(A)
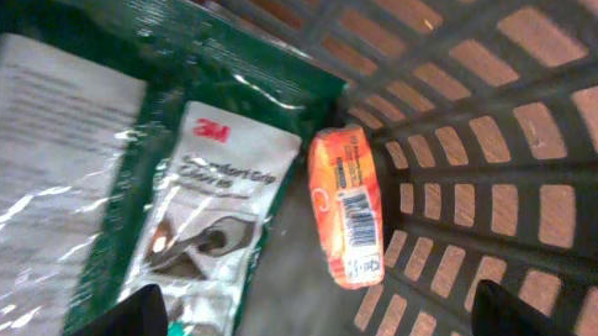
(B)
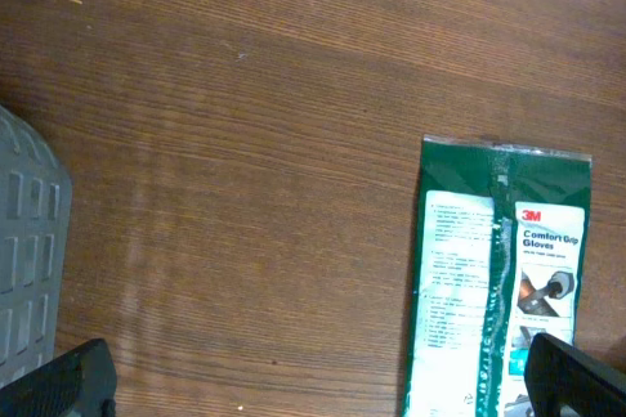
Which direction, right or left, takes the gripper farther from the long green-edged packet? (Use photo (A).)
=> right
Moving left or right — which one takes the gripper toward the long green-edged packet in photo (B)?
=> right
